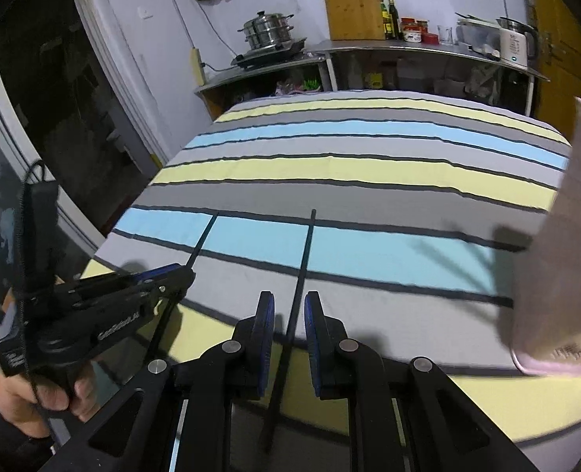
Which one is more in the foreground, pixel (294, 403) or pixel (309, 121)? pixel (294, 403)
Which one is more in the foreground, pixel (453, 133) or pixel (137, 205)? pixel (453, 133)
Which one is more in the foreground, pixel (430, 213) or pixel (395, 302)? pixel (395, 302)
What is the distance between the camera and pixel (386, 339)? (Unit: inches) Just the number. 5.2
I need the actual distance from pixel (386, 339) to pixel (137, 205), not the on-screen one. (Unit: inches) Just the number. 14.9
